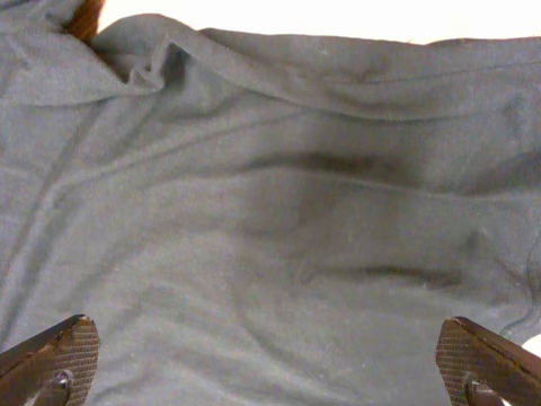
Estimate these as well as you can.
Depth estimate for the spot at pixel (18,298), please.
Around 307 mm.

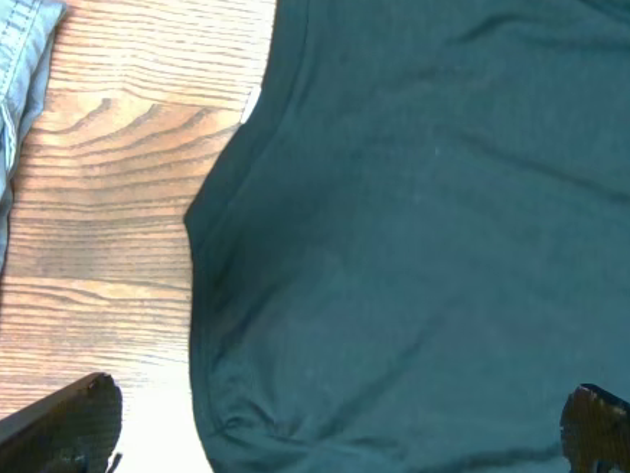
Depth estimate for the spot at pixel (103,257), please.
Around 328 mm.

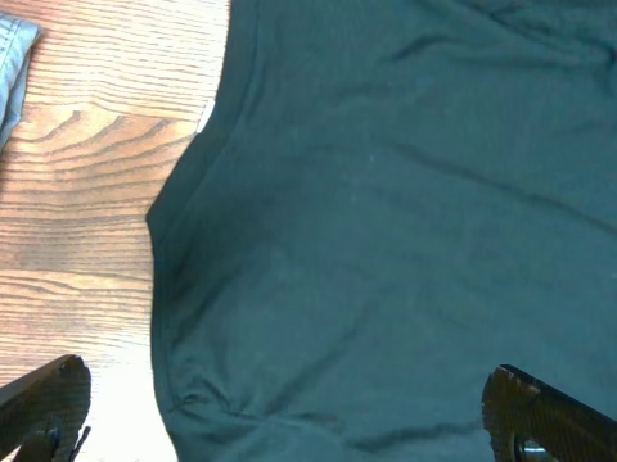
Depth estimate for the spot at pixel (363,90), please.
Around 327 mm.

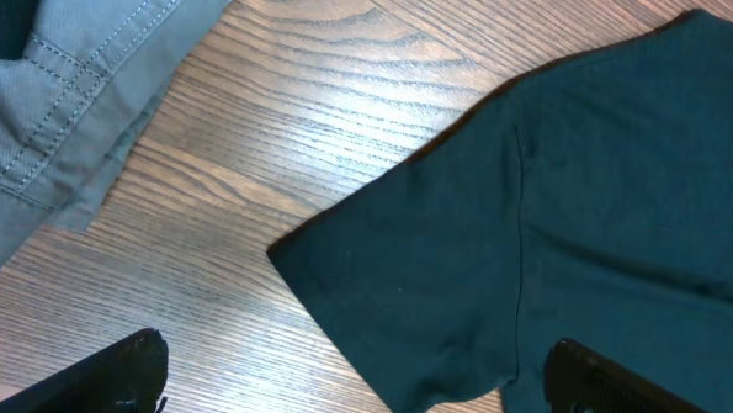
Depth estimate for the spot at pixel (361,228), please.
Around 257 mm.

